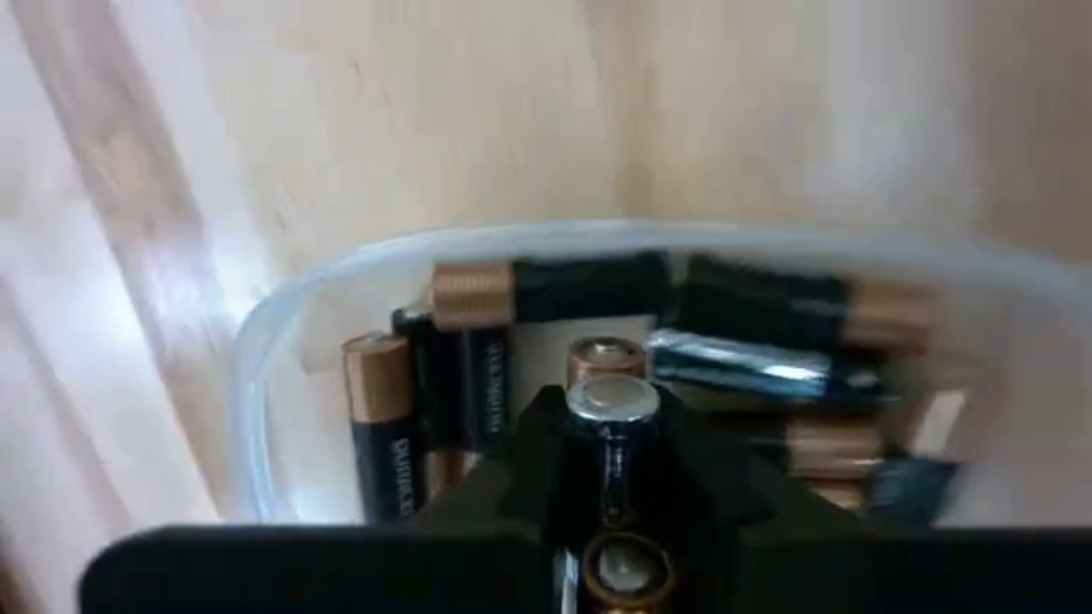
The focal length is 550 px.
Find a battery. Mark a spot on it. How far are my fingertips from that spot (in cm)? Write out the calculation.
Where the fingertips would meet: at (602, 408), depth ≈ 11.0 cm
Battery: at (377, 352), depth ≈ 10.6 cm
Forward = object depth − fingertip depth = 10.6 − 11.0 = -0.4 cm
Right of the fingertips ≈ -4.3 cm
Down from the fingertips ≈ -1.1 cm
Total distance = √(forward² + right² + down²) = √((-0.4)² + (-4.3)² + (-1.1)²) = 4.5 cm
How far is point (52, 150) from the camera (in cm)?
13.4
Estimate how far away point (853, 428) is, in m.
0.098
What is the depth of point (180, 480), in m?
0.147
